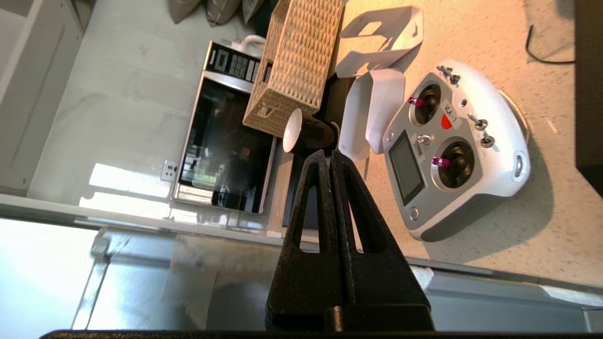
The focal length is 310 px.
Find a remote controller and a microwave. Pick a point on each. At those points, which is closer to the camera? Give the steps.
Remote controller: at (452, 151), depth ~ 29.5 cm
Microwave: at (226, 151), depth ~ 96.9 cm
Depths: 29.5 < 96.9
Closer: remote controller
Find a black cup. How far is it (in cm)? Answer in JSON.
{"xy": [308, 134], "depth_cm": 59.5}
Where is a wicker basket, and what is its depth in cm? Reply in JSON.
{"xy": [297, 66], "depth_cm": 72.0}
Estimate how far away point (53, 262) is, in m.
0.547
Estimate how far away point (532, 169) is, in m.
0.274
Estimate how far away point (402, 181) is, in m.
0.360
